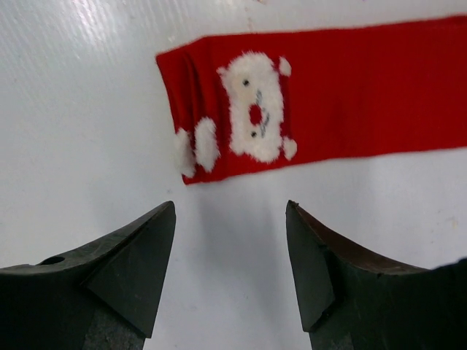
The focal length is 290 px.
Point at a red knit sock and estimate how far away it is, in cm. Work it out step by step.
Position in the image: (261, 102)
Endpoints: (310, 31), (328, 158)
Size in pixels = √((328 − 310)² + (158 − 31)²) = 128 px
Actual size ≈ 7.7 cm
Distance = focal length × actual size / size in pixels = 290 × 7.7 / 128 = 17.4 cm
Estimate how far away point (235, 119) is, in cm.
16.6
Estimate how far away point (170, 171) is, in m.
0.184
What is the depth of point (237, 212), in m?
0.200
